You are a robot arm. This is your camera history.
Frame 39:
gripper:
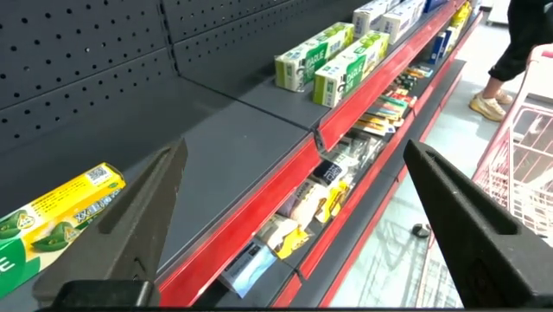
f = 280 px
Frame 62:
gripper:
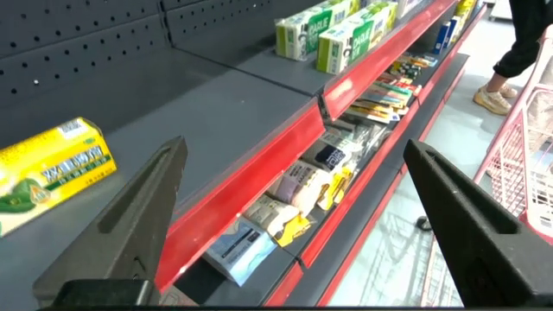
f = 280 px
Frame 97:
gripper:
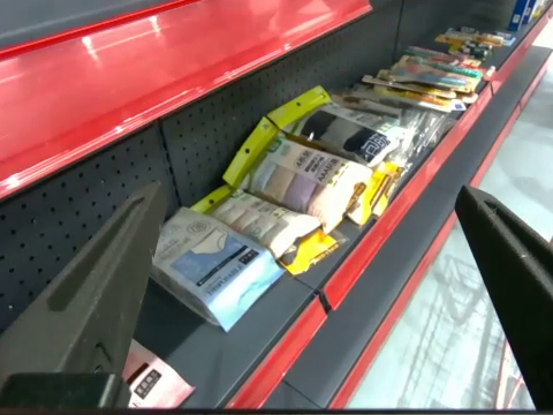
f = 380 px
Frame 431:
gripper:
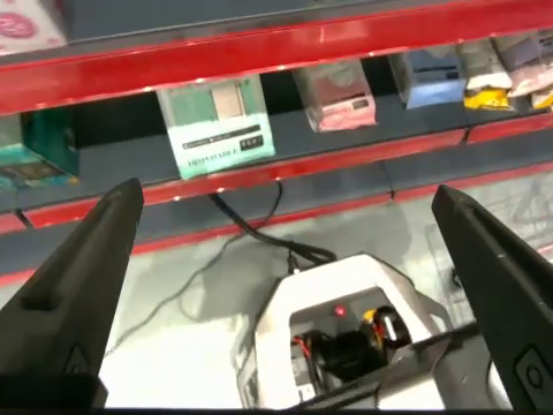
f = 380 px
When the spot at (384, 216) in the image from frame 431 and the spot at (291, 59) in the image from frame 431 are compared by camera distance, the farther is the spot at (384, 216) in the image from frame 431.
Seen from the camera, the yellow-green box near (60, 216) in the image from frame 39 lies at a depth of 25.3 cm.
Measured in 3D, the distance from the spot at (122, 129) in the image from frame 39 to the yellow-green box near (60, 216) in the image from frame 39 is 19.6 cm.
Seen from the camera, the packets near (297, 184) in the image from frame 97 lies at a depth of 64.0 cm.
